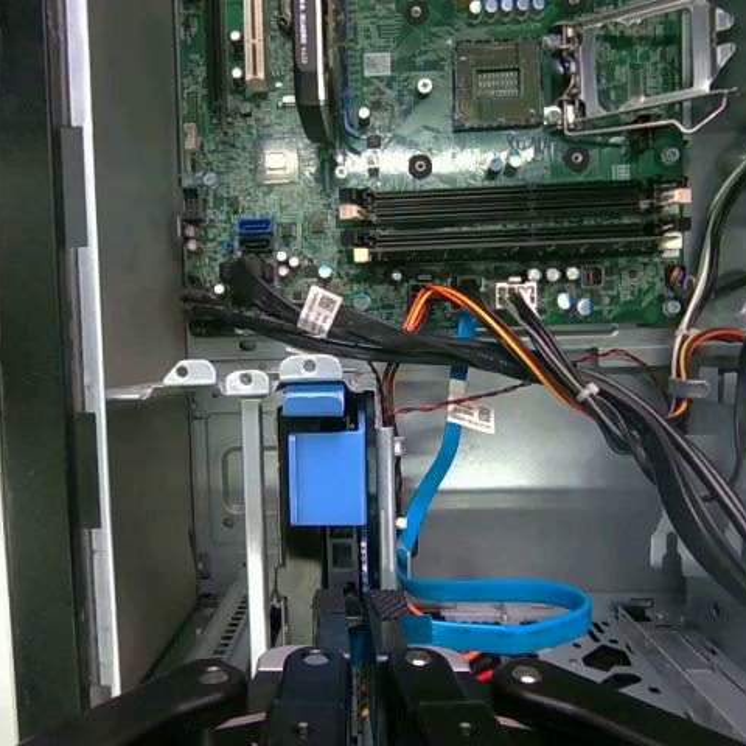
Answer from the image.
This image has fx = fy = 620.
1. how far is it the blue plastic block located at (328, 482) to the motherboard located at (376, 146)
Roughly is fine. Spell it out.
twenty centimetres
